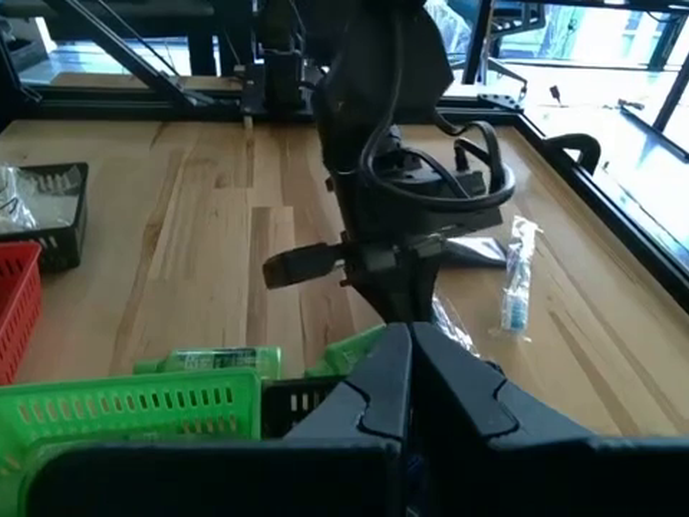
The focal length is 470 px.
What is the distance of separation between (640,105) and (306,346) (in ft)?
12.093

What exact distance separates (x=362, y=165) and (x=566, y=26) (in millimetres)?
3786

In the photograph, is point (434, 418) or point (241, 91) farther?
point (241, 91)

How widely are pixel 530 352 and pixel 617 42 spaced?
3972 millimetres

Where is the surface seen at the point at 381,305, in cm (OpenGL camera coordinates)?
(2.7, -3.4, -34.0)

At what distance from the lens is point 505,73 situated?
3265 millimetres

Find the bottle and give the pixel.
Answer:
[361, 352]

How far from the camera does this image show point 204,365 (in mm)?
314

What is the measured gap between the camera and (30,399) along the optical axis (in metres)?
0.263

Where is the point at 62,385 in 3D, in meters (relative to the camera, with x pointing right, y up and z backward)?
(-0.156, -0.071, -0.265)

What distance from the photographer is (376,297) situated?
336 millimetres

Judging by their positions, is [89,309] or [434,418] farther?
[89,309]

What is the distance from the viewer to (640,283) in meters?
0.444

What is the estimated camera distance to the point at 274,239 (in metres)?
0.469

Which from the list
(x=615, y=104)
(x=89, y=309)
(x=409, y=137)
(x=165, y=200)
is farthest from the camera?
(x=615, y=104)

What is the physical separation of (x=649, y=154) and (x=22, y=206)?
10.226 ft

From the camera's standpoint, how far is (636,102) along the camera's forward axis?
3.178 m

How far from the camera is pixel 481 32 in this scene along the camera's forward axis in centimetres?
244.1
